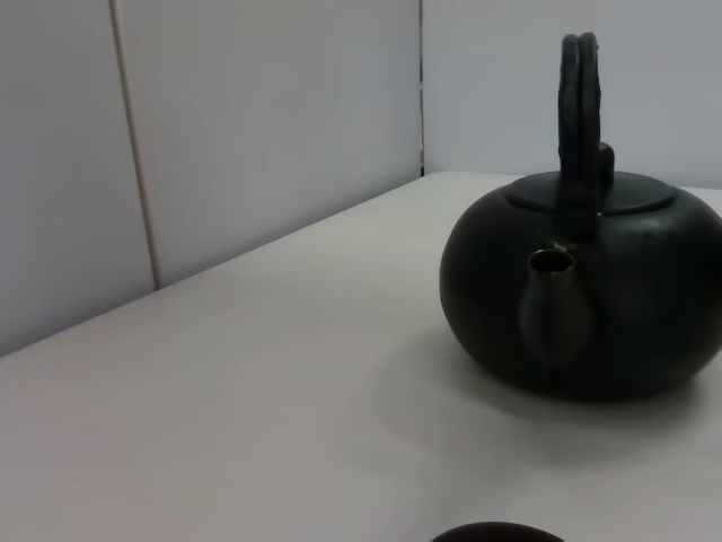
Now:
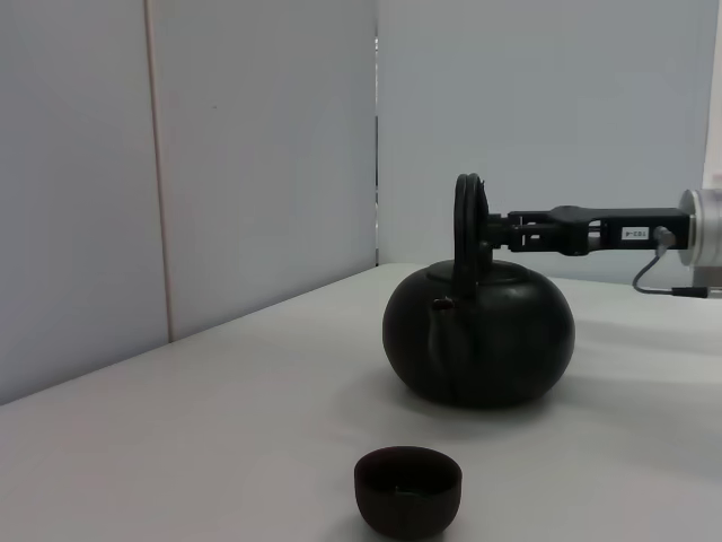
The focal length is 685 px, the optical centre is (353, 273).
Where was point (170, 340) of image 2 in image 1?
[157, 286]
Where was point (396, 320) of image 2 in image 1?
[462, 267]
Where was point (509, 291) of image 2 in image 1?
[648, 224]
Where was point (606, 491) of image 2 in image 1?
out of view
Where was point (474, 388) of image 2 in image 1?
[589, 378]
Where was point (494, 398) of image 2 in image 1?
[620, 390]
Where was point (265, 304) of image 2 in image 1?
[282, 232]
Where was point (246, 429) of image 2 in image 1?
[241, 440]
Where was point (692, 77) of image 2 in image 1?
out of view
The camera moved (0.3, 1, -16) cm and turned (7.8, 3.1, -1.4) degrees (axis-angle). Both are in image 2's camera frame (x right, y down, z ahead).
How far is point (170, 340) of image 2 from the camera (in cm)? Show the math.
Match in image 1: (157, 286)
Lens distortion: small
Corrected for the turn = (157, 286) rotated by (-7.8, -3.1, 1.4) degrees = (112, 376)
Disparity in x = 112 - 170 = -58 px
Pixels from centre = 112 - 353 = -241 px
Depth = (focal length * move right - pixels from centre * move ahead) / disparity = (685 * 0.3 - (-241) * (-16)) / (-58) = (205.5 - 3856) / (-58) = -3650.5 / (-58) = 62.9 cm
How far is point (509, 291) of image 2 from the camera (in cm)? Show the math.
Match in image 1: (648, 224)
Lens distortion: small
Corrected for the turn = (648, 224) rotated by (-7.8, -3.1, 1.4) degrees = (605, 324)
Disparity in x = 605 - 509 = 96 px
Pixels from centre = 605 - 353 = 252 px
Depth = (focal length * move right - pixels from centre * move ahead) / disparity = (685 * 0.3 - 252 * (-16)) / 96 = (205.5 - (-4032)) / 96 = 4237.5 / 96 = 44.1 cm
